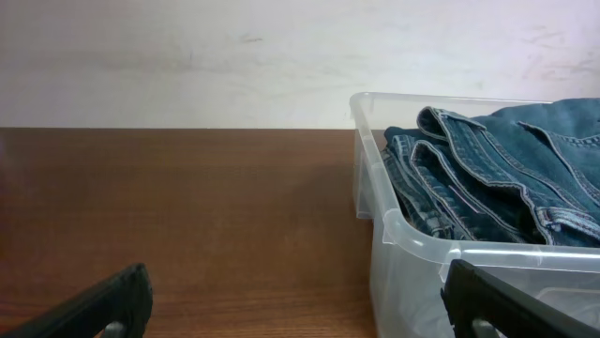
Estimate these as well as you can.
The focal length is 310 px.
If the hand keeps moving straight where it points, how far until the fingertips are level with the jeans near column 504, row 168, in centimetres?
17.4 centimetres from the fingertips.
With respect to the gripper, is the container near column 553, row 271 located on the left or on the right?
Looks like right.
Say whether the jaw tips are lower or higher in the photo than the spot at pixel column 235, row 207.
In the photo, the jaw tips appear lower than the spot at pixel column 235, row 207.
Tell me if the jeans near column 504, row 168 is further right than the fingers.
yes
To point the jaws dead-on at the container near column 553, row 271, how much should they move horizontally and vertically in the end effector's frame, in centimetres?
It's 14.0 centimetres to the right and 5.2 centimetres down in the gripper's frame.
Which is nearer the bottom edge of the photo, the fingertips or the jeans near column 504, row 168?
The fingertips are closer to the bottom edge than the jeans near column 504, row 168.
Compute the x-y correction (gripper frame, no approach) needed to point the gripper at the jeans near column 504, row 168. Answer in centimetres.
In the tool frame, pointing the fingers straight at the jeans near column 504, row 168 calls for a shift of 18.3 centimetres to the right and 4.6 centimetres down.
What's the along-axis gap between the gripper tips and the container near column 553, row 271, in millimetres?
The container near column 553, row 271 is 54 millimetres ahead.
